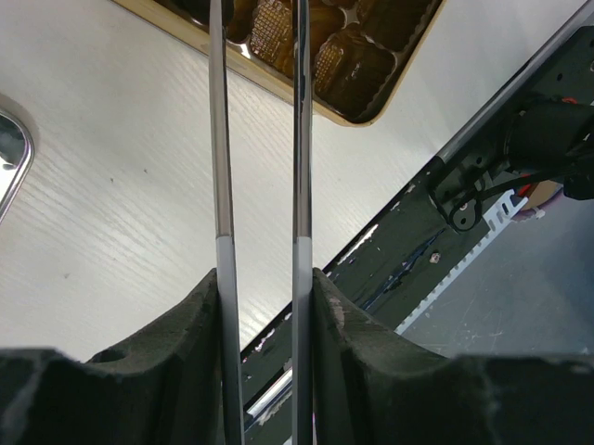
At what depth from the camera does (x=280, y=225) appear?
30.4cm

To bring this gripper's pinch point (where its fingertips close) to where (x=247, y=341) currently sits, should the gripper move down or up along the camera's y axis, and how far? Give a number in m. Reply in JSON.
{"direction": "down", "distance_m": 0.080}

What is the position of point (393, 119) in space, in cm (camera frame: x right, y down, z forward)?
(7.2, -7.9, 31.0)

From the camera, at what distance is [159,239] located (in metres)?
0.265

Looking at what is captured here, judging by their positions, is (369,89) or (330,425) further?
(369,89)

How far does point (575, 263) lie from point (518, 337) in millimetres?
113

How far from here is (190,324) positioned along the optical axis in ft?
0.295

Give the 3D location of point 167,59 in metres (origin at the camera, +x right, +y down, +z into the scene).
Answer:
(-0.075, -0.094, 0.226)

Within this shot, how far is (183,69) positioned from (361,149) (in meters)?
0.143

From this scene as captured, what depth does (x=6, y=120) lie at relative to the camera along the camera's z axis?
0.653ft

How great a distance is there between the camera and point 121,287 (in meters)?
0.266

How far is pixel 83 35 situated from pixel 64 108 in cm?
4.0

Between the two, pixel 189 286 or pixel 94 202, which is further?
pixel 189 286

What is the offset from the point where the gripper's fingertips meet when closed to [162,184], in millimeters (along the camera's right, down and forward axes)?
(-75, -44, 103)

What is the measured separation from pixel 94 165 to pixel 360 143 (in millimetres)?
186

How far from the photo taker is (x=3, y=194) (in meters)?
0.211

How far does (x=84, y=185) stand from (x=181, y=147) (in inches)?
2.43

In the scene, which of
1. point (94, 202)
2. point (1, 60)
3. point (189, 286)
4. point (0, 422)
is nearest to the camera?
point (0, 422)

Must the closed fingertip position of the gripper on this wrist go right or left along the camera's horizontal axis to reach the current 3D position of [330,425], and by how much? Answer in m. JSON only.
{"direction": "right", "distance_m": 0.019}

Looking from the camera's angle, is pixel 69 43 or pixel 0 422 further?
pixel 69 43

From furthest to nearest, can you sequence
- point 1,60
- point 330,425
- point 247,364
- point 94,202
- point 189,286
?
1. point 247,364
2. point 189,286
3. point 94,202
4. point 1,60
5. point 330,425

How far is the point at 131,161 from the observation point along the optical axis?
0.238m

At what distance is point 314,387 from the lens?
0.118 m

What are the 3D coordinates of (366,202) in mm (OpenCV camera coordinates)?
(56, -16, 331)

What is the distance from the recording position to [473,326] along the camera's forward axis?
0.462 meters

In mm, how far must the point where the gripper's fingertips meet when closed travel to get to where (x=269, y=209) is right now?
148

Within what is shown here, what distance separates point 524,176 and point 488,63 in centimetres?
10.3
